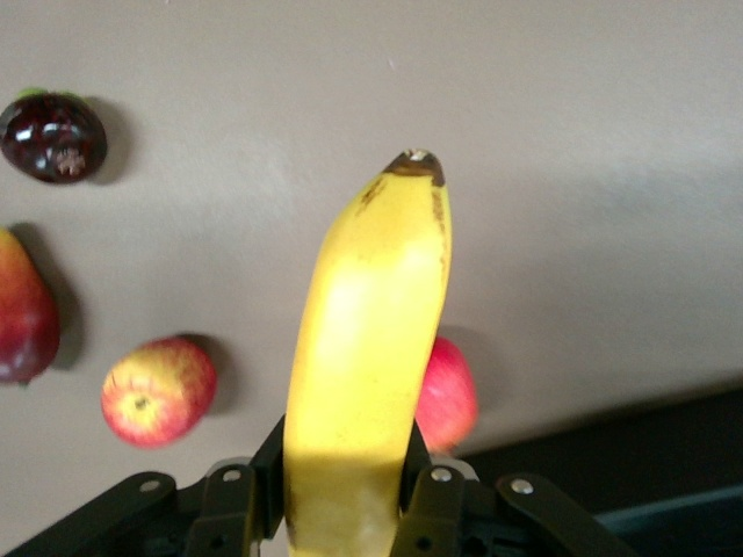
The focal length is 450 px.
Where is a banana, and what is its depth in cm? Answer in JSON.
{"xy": [380, 277], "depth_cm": 10.7}
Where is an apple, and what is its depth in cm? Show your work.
Location: (158, 391)
Endpoints: (124, 357), (193, 426)
Span in pixels = sqrt((193 - 124)^2 + (426 - 357)^2) = 98 px
Actual span: about 6.7 cm
Depth = focal length * actual span / span in pixels = 450 * 6.7 / 98 = 30.8 cm
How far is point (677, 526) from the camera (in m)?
0.357
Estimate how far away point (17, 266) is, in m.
0.327
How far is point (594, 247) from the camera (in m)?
0.319
